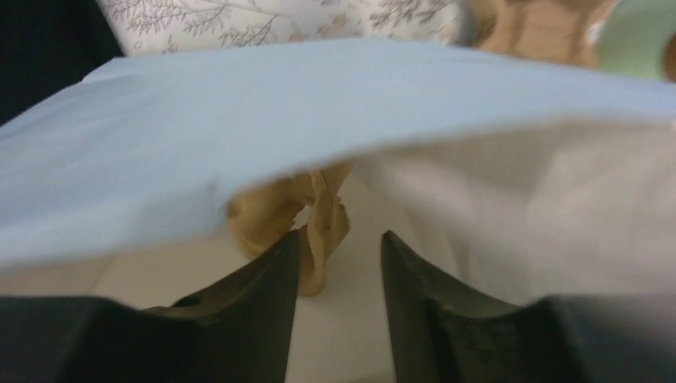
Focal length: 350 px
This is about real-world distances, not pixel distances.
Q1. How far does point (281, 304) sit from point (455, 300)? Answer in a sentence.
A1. That's roughly 5.9 cm.

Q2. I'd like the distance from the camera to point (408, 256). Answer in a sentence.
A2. The camera is 11.0 cm from point (408, 256).

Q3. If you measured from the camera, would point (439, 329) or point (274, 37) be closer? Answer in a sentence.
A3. Pretty sure it's point (439, 329).

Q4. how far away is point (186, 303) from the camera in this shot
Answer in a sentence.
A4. I'd say 7.4 cm.

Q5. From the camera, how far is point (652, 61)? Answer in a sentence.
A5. Point (652, 61) sits about 26.7 cm away.

